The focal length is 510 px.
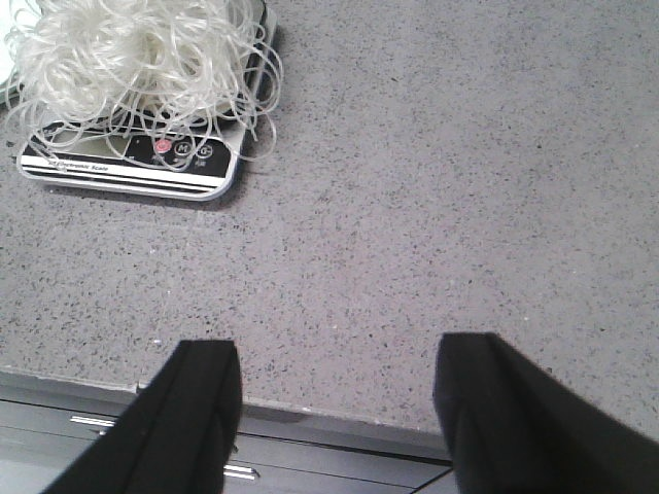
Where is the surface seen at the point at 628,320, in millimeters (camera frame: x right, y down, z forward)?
(185, 52, 313)

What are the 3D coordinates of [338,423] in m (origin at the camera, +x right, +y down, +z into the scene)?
(0.007, 0.106, 0.286)

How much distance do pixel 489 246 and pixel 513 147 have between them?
9.2cm

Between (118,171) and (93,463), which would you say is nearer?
(93,463)

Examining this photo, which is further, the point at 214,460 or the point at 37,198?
the point at 37,198

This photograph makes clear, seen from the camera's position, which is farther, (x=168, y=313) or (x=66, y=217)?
(x=66, y=217)

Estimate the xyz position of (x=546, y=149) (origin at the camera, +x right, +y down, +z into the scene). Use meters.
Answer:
(0.166, -0.064, 0.385)

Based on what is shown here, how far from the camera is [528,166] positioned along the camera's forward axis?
14.82 inches

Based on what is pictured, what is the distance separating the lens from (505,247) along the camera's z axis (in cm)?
33.9

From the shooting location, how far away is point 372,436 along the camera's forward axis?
29.1 centimetres

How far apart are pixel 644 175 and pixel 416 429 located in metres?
0.255

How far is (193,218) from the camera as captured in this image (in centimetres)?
34.8

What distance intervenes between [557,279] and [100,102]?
0.315 m

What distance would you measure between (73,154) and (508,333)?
1.007ft

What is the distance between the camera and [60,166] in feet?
1.128

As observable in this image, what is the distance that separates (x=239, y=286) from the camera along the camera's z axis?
0.322 m

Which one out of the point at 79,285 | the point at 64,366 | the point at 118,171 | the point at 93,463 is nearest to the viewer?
the point at 93,463

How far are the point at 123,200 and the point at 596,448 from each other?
1.119ft

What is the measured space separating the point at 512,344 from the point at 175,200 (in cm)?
24.0

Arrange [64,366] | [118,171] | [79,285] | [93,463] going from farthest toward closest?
[118,171], [79,285], [64,366], [93,463]

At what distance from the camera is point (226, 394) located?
0.096m

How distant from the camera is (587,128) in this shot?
0.397m

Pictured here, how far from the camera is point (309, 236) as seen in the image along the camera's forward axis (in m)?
0.342
